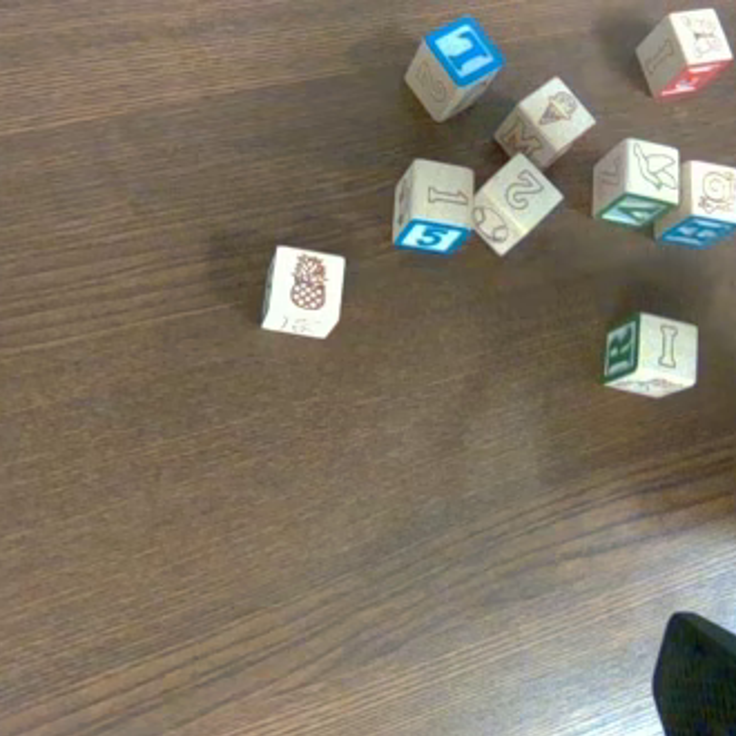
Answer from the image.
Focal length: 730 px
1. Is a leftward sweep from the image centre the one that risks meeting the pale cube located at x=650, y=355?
no
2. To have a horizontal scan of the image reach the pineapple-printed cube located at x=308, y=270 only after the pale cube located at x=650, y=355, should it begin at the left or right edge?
right
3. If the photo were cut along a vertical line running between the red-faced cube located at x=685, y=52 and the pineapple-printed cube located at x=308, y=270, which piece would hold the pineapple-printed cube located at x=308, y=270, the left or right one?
left
